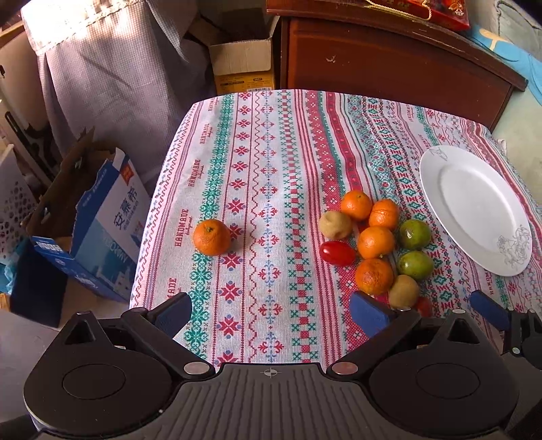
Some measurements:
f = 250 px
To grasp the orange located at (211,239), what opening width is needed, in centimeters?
About 3.1 cm, judging by the image.

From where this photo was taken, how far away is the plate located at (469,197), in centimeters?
25.0 cm.

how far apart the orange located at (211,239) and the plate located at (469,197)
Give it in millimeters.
Around 310 mm.

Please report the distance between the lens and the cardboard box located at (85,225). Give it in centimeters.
It's about 32.7 cm away.

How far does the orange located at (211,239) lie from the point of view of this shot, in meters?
About 0.196 m.

